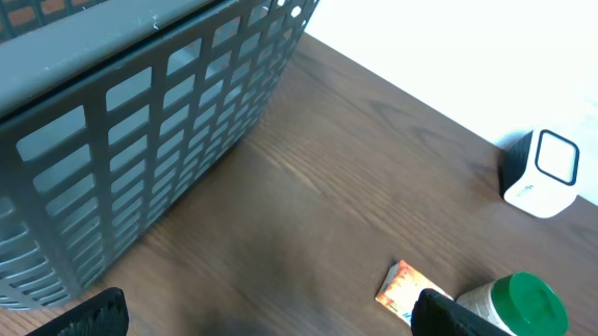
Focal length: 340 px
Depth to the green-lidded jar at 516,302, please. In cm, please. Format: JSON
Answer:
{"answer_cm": 33.2}
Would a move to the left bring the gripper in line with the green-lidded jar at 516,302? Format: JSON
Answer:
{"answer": false}
